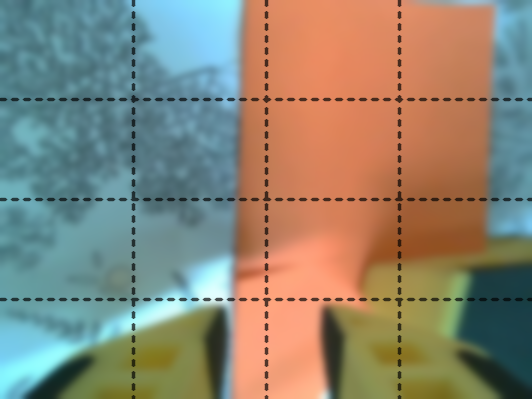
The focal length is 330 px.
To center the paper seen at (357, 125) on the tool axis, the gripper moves three centimetres to the right and four centimetres up.
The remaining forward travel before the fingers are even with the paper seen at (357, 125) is five centimetres.
